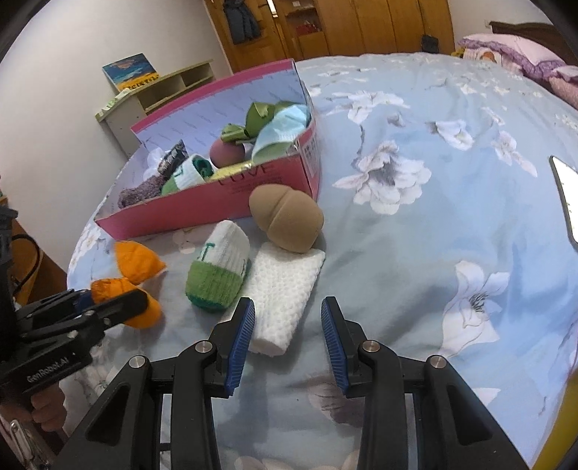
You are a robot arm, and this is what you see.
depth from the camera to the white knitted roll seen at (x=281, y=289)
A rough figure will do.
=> 5 inches
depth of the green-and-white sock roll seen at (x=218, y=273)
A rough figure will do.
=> 5 inches
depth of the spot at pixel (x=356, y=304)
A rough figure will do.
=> 5 inches
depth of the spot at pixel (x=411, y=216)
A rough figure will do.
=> 6 inches
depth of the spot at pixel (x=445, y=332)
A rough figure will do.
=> 4 inches
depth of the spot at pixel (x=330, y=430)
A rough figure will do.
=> 4 inches
